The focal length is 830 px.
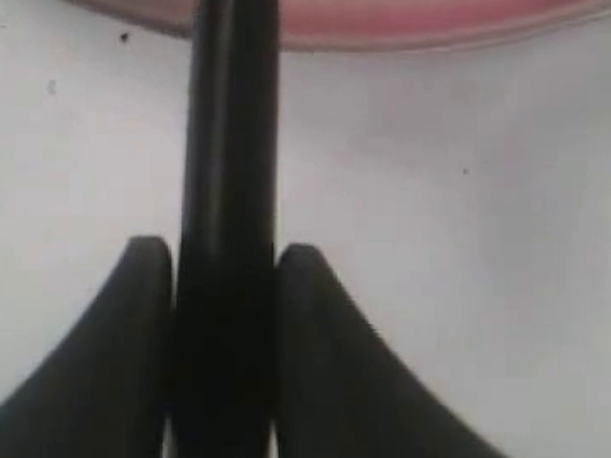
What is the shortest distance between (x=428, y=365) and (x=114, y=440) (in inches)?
5.68

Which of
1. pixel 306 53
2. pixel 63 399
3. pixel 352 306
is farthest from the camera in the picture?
pixel 306 53

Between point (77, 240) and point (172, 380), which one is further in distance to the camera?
point (77, 240)

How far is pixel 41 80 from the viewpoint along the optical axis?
0.174 meters

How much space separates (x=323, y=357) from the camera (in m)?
0.091

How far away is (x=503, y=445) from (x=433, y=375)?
0.086ft

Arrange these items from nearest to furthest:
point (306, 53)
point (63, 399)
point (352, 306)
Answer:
point (63, 399) → point (352, 306) → point (306, 53)

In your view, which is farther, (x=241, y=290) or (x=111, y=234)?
(x=111, y=234)

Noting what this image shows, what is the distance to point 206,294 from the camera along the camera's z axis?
0.110 meters

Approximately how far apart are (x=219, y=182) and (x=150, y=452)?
0.038 m

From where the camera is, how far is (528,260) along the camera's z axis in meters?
0.201

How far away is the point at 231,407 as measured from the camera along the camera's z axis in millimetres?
108

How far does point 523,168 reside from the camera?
0.191 m

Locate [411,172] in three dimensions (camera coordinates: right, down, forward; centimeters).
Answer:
(2.4, -1.3, 19.0)

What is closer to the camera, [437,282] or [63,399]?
[63,399]

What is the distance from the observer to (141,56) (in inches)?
6.87

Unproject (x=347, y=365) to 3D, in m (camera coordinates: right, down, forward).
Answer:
(0.004, 0.014, 0.090)

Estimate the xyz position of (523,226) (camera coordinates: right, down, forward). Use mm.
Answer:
(49, -1, 197)

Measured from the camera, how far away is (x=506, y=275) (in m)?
0.202

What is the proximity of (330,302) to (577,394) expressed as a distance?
13.3cm

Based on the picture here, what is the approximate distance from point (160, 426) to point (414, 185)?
10.6cm

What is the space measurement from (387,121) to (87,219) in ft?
0.234

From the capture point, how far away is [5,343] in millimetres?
199
